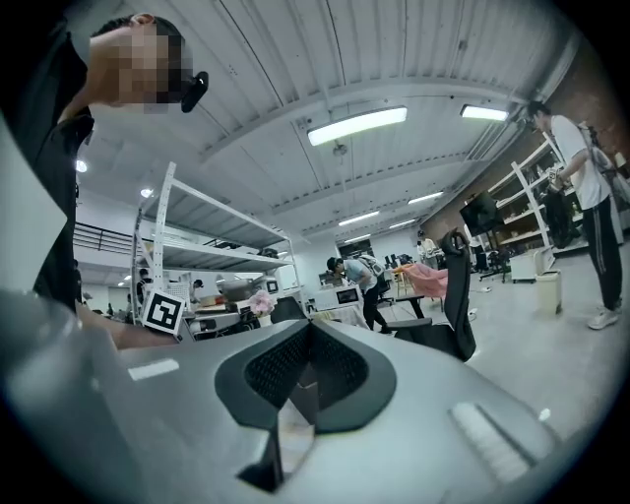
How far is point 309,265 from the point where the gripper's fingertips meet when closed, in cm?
517.3

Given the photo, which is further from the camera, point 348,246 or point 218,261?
point 348,246

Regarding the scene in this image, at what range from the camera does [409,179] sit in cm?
324.7

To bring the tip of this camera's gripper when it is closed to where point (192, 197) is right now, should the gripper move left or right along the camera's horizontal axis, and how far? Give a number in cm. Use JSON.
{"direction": "left", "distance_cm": 91.6}

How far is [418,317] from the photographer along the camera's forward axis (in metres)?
1.04

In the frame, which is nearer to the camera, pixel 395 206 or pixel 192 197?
pixel 192 197

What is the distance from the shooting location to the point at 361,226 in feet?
15.87

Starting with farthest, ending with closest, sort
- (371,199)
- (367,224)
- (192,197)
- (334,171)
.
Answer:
(367,224)
(371,199)
(334,171)
(192,197)

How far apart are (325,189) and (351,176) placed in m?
0.62

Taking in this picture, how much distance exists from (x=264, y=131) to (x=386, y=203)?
4.30 meters

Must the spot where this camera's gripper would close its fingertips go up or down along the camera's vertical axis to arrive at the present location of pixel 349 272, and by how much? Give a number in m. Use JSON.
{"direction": "down", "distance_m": 0.281}

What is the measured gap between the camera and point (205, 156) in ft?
4.90

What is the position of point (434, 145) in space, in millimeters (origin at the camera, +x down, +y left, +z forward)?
(-2035, -2468, 2120)

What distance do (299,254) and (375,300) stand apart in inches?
146.43

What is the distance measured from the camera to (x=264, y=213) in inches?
136.94

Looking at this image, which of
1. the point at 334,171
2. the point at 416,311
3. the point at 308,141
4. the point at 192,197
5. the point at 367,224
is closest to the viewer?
the point at 192,197

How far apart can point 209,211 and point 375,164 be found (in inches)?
115.37

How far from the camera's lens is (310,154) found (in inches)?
82.56

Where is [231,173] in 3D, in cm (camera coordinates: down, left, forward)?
(-115.5, 125.7, 205.9)

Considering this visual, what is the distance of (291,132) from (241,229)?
142.4 centimetres

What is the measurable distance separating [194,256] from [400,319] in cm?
307.3

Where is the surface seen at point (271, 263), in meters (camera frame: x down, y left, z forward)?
(0.210, 0.506, 1.834)

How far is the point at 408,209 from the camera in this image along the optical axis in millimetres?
4367

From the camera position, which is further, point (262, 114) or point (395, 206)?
point (395, 206)

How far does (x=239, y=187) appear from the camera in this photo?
7.897 ft

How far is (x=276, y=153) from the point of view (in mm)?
1939

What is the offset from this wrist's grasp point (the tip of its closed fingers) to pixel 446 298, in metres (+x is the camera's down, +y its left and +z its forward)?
(0.338, -1.018, 0.749)
